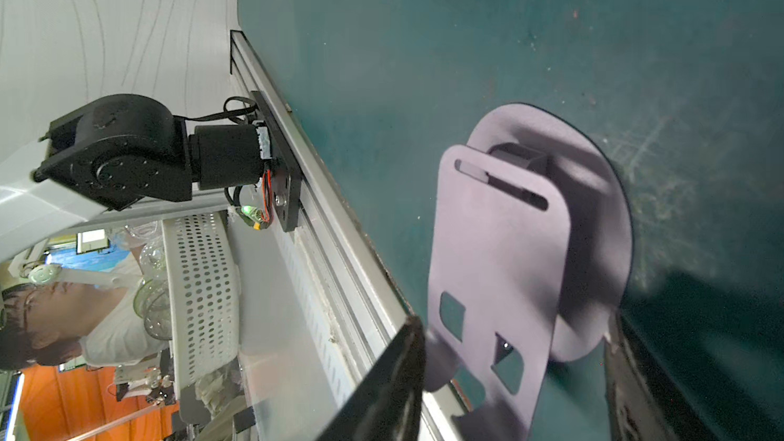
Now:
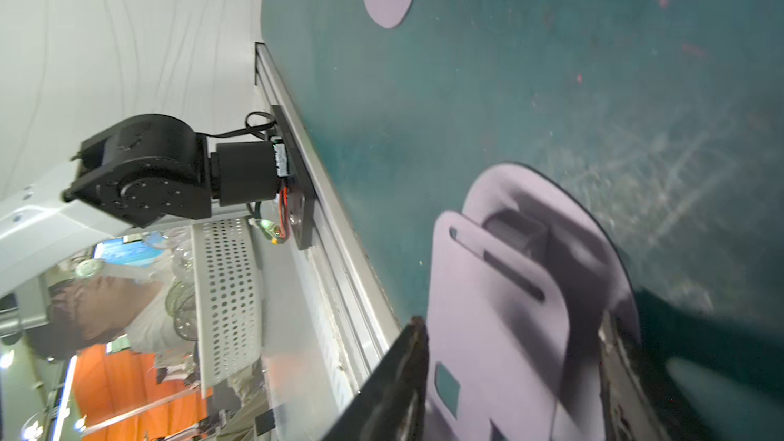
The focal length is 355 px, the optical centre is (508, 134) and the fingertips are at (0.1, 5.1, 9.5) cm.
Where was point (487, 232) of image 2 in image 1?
[491, 156]
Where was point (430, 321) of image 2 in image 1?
[435, 255]
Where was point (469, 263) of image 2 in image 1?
[473, 189]
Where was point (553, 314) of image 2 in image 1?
[555, 217]
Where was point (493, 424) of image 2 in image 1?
[499, 336]
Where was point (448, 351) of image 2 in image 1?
[452, 279]
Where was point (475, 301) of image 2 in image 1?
[478, 225]
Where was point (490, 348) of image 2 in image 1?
[493, 266]
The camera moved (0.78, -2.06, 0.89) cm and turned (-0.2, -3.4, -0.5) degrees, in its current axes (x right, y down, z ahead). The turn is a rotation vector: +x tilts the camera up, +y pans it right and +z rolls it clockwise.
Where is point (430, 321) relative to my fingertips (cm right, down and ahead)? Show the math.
Same point in image 1: (435, 255)
Lens distortion: small
Without the rotation = (435, 255) rotated by (0.2, 3.4, 0.5) degrees = (456, 252)
Disparity in y = 252 - 321 = -69 px
Pixels from centre = 252 - 134 = 118 px
Depth = (focal length * move down - pixels from centre * move ahead) / disparity = (355 * (-2.06) - 118 * 0.89) / (-69) = (-731.3 - 105.02) / (-69) = -836.32 / (-69) = 12.1 cm
Right of the camera: about -2.6 cm
Down from the camera: about 5.9 cm
From the fingertips = (right, down, depth) - fingertips = (-2.6, 5.9, 12.1) - (0.1, 5.1, 9.5) = (-2.7, 0.8, 2.6) cm
If I closed now, would that point be between the fingertips? no
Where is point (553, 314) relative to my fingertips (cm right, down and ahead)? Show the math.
Same point in image 1: (555, 217)
Lens distortion: small
Without the rotation = (555, 217) rotated by (0.2, 3.4, 0.5) degrees = (576, 217)
Disparity in y = 217 - 314 = -97 px
Pixels from centre = 217 - 134 = 83 px
Depth = (focal length * move down - pixels from centre * move ahead) / disparity = (355 * (-2.06) - 83 * 0.89) / (-97) = (-731.3 - 73.87) / (-97) = -805.17 / (-97) = 8.3 cm
Right of the camera: about 1.1 cm
Down from the camera: about 3.9 cm
From the fingertips = (right, down, depth) - fingertips = (1.1, 3.9, 8.3) - (0.1, 5.1, 9.5) = (1.0, -1.2, -1.2) cm
If I closed now, would that point be between the fingertips? maybe
